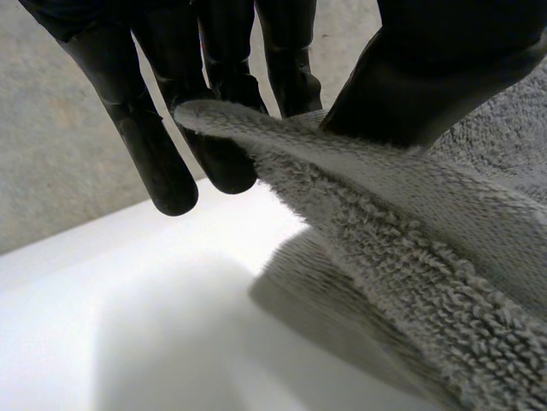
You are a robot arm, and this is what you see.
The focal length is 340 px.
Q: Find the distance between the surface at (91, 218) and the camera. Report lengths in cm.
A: 48.8 cm
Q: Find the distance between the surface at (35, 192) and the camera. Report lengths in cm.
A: 45.0 cm
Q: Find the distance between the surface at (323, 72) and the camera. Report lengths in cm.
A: 61.6 cm
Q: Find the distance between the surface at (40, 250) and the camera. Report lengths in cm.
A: 42.8 cm
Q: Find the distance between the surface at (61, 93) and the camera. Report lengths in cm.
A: 43.9 cm
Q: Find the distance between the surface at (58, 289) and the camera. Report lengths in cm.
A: 32.9 cm
